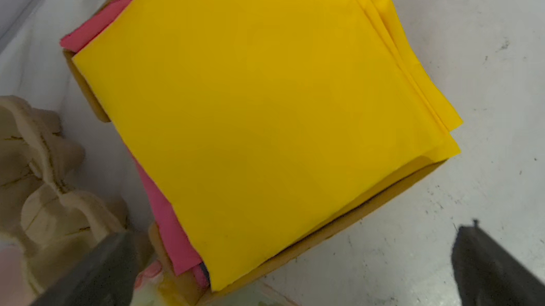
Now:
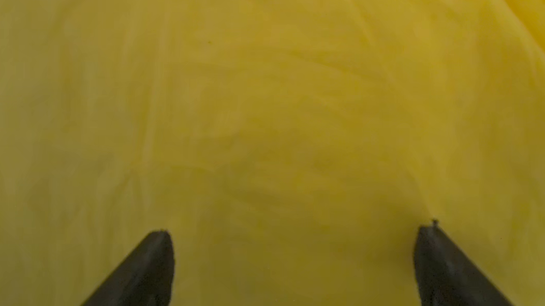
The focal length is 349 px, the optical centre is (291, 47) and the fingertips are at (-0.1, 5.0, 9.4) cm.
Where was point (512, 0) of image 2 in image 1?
[367, 14]
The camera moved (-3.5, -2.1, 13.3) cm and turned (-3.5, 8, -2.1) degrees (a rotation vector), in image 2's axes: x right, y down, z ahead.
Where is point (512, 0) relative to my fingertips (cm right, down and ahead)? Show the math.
In image 1: (367, 14)
Lens distortion: small
With the camera's turn undone = (367, 14) rotated by (3.5, -8, 2.1) degrees = (319, -5)
Disparity in x = 319 − 512 = -193 px
Pixels from centre = 319 − 291 = 28 px
Depth = (focal length × move right − pixels from centre × move ahead) / disparity = (349 × (-3.5) − 28 × 13.3) / (-193) = (-1221.5 − 372.4) / (-193) = -1593.9 / (-193) = 8.3 cm
Right of the camera = (x − centre x) × depth / focal length = (512 − 291) × 8.3 / 349 = 5.3 cm
Down from the camera = (y − centre y) × depth / focal length = (0 − 47) × 8.3 / 349 = -1.1 cm
Offset = (right, down, depth) − fingertips = (5.3, -1.1, 8.3) − (-0.1, 5.0, 9.4) = (5.4, -6.1, -1.1) cm
Between the fingers? no
